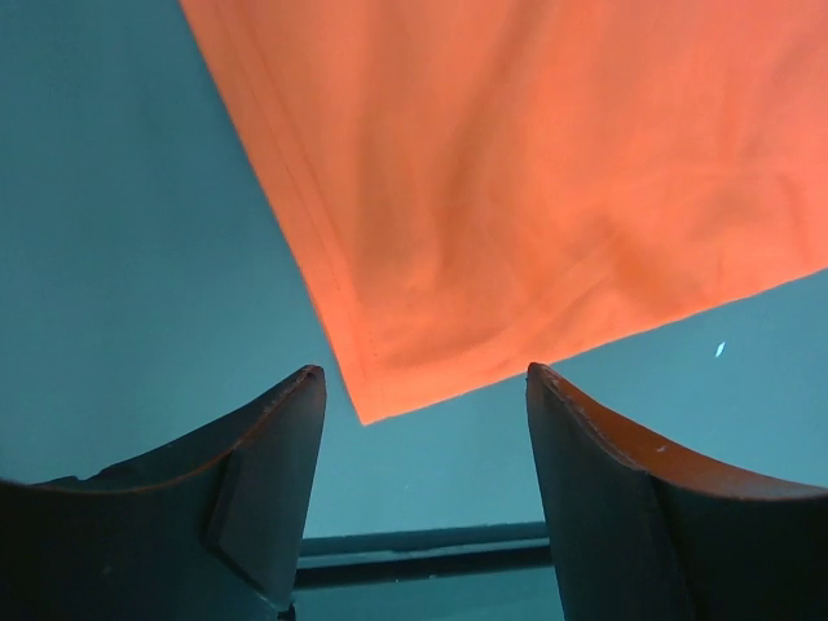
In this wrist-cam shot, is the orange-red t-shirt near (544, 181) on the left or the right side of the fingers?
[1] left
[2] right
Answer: [2]
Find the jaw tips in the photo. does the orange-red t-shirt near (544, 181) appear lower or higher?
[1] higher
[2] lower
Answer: [1]
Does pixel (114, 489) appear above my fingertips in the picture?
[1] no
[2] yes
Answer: [1]
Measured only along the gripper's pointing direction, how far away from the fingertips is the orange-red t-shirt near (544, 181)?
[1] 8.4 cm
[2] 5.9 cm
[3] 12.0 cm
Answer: [1]
